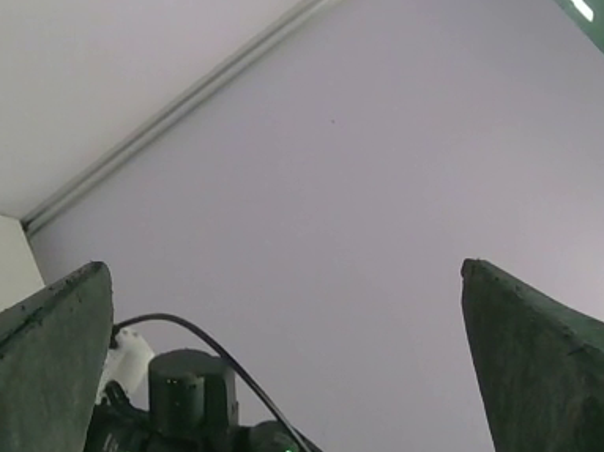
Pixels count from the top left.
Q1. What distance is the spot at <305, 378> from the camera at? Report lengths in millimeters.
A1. about 937 millimeters

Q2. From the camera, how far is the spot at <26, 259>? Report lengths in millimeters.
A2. about 1050 millimeters

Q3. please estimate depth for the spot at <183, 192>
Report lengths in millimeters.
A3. about 1055 millimeters

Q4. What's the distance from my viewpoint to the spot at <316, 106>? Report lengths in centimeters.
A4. about 100.1 centimeters

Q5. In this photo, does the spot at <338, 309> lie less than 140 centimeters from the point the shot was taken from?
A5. yes

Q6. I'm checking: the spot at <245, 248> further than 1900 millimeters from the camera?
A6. no

